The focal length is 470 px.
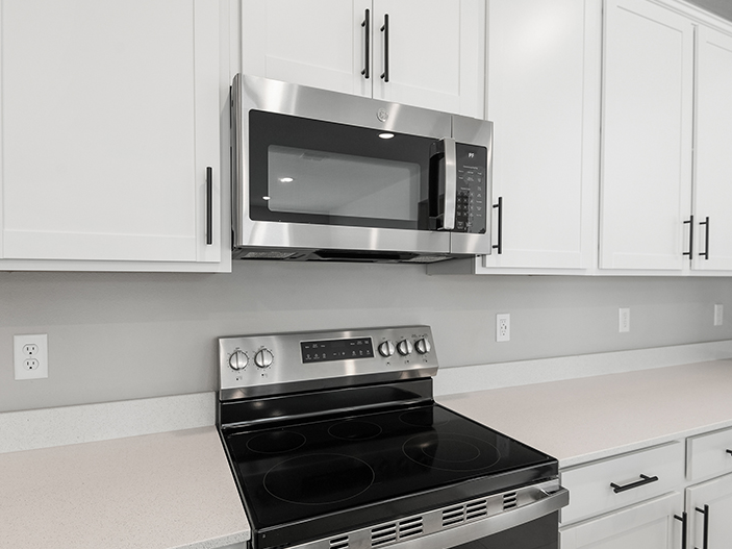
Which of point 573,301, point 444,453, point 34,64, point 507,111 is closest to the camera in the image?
point 34,64

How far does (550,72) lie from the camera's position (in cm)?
156

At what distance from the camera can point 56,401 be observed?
1.24 metres

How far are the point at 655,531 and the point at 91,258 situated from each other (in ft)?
5.33

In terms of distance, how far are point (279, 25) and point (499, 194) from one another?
2.58 ft

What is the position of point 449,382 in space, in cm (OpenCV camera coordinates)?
(30, 39, 172)

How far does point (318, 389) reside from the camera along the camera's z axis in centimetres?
145

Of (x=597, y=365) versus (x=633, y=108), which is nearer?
(x=633, y=108)

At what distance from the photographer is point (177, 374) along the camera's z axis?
1.37 m

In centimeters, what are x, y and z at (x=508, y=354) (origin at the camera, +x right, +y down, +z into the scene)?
(56, 32, 187)

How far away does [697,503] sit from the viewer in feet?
4.63

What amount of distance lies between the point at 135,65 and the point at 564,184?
131 cm

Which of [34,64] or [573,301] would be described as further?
[573,301]

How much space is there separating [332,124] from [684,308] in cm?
212

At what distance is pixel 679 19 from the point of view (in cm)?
185

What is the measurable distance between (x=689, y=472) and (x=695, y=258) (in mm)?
897

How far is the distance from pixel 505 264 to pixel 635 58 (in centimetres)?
97

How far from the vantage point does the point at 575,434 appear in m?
1.32

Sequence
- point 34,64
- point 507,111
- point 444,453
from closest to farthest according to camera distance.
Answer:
point 34,64
point 444,453
point 507,111

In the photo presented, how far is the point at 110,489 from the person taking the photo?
992 millimetres

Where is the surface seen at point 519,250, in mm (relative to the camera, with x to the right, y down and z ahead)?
(490, -76, 1519)

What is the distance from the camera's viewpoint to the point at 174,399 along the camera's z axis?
4.41 feet

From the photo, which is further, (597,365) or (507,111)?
(597,365)
